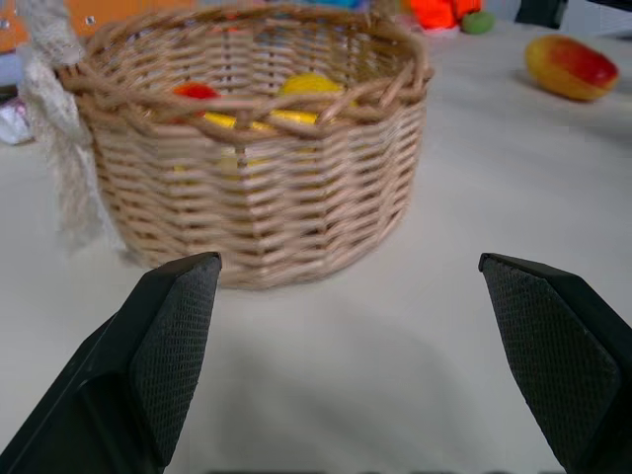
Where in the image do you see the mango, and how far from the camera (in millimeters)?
(573, 66), 400 millimeters

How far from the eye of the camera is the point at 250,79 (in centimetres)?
30.8

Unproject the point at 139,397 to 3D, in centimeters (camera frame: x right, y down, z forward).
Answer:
(-2.7, 2.5, 6.1)

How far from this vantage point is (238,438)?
14.3cm

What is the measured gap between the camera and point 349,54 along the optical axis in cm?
27.5

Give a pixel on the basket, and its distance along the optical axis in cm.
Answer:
(257, 197), 16.7 cm

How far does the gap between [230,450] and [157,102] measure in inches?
5.23

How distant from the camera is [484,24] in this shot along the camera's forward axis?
64.8 cm

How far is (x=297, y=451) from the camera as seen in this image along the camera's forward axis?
13.9 centimetres

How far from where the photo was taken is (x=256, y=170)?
160mm

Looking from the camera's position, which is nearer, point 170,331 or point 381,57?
point 170,331

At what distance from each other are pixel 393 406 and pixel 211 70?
10.49 inches

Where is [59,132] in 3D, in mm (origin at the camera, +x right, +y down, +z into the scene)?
(-123, -52, 187)

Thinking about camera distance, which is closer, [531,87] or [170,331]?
[170,331]

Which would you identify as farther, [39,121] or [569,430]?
[39,121]

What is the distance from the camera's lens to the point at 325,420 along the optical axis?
14.8 centimetres

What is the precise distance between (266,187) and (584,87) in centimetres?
40.1

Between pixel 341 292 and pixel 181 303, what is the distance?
13.0 cm

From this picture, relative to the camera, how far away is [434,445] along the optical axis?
14.0cm
